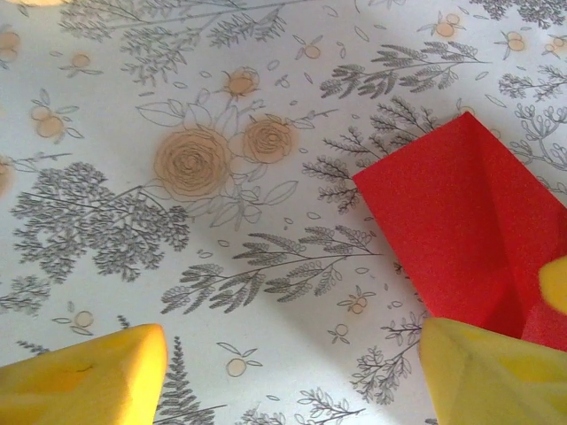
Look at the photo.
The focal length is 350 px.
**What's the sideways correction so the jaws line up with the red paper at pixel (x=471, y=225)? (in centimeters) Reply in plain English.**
The left-right offset of the red paper at pixel (x=471, y=225) with respect to the end effector is 9.3 cm right.

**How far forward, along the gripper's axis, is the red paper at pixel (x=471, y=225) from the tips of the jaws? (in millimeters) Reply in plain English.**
The gripper's remaining advance to be level with the red paper at pixel (x=471, y=225) is 88 mm.

